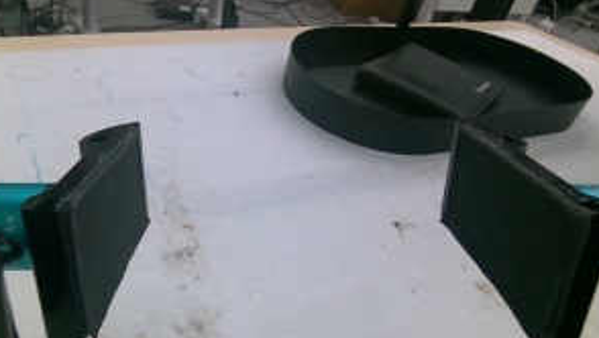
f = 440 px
**I want to know how far the point at (443, 9) is from the point at (84, 267). In inches, please.**
99.9 inches.

**Looking from the camera, how much further away is the point at (168, 300) than the point at (80, 298) (inches)?**
4.5 inches.

**What's the camera's distance to the point at (514, 336) (inches)?**
8.4 inches.

**In this picture, how far from the camera is the point at (84, 267) (inches)?**
2.7 inches.

**Find the distance between the point at (302, 200) and the camera. In inches, please.**
10.0 inches.

